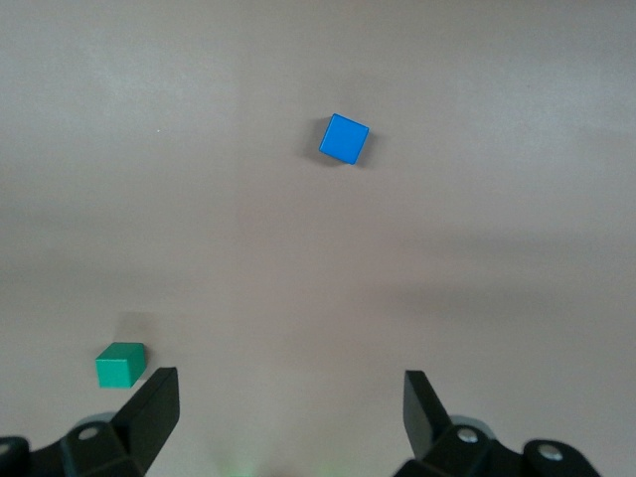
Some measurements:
Which object lies further away from the lens, the surface at column 462, row 136 or the surface at column 37, row 364? Tell me briefly. -> Probably the surface at column 37, row 364.
What is the depth value of the surface at column 601, row 261? Report lengths in inches. Roughly is fine. Answer in a sentence. -> It's 23 in away.
Can you tell me which is farther away, the surface at column 618, row 435 or the surface at column 516, row 95? Tell me briefly. -> The surface at column 618, row 435, I'd say.
what is distance of the surface at column 137, row 186 to the camera
Report lengths in inches. Roughly is fine. Answer in a sentence. -> I'd estimate 21 in.
Need depth of the surface at column 188, row 425 from the camera. Report lengths in inches. Roughly is fine. Tell me briefly. -> Close to 26 in.
What is the distance between the surface at column 516, row 95 and the surface at column 188, row 425, measured point to point? Report lengths in inches. Roughly is fine. Tell me briefly. -> Roughly 28 in.
How distant is the surface at column 618, row 435 from the surface at column 37, row 364? Report lengths in inches. Roughly is fine. Answer in a sentence. -> That's roughly 38 in.
